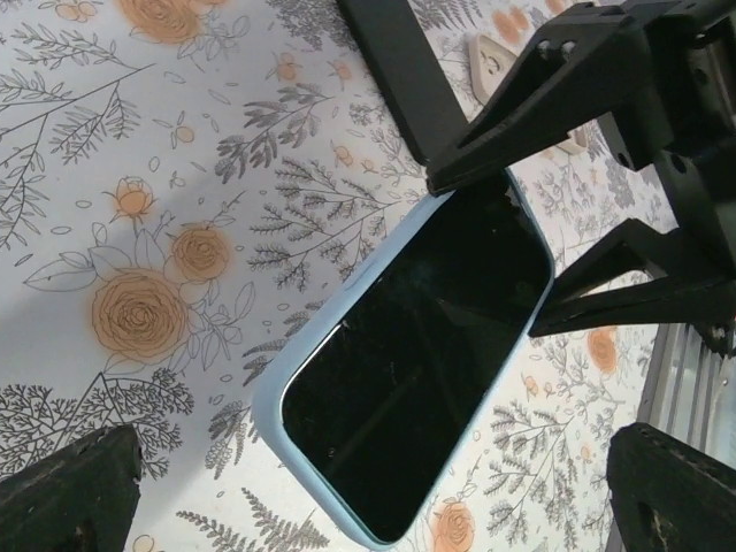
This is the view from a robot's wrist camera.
In this photo, of the spot at (90, 73) and the spot at (468, 369), the more distant one is the spot at (90, 73).
The spot at (362, 53) appears at a camera distance of 35.7 centimeters.
Seen from the camera, the spot at (501, 139) lies at a depth of 17.2 centimeters.
The picture puts the spot at (580, 235) at a depth of 45.7 centimeters.
As far as I can tell, the spot at (71, 300) is 20.0 centimeters from the camera.
Seen from the camera, the spot at (382, 522) lies at a depth of 15.6 centimeters.
